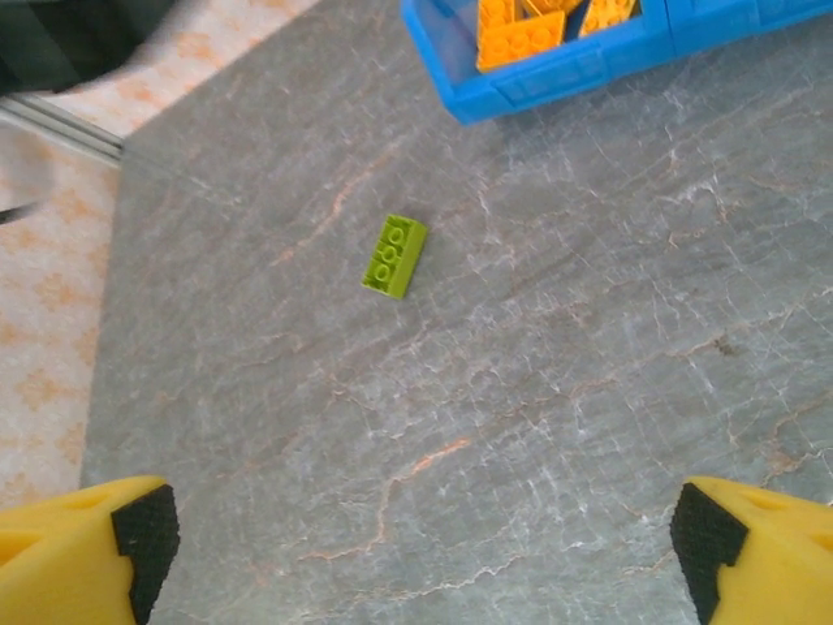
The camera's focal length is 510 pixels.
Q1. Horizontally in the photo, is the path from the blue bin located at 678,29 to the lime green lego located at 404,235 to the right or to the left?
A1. Left

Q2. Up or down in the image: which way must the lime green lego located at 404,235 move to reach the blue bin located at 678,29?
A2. Up

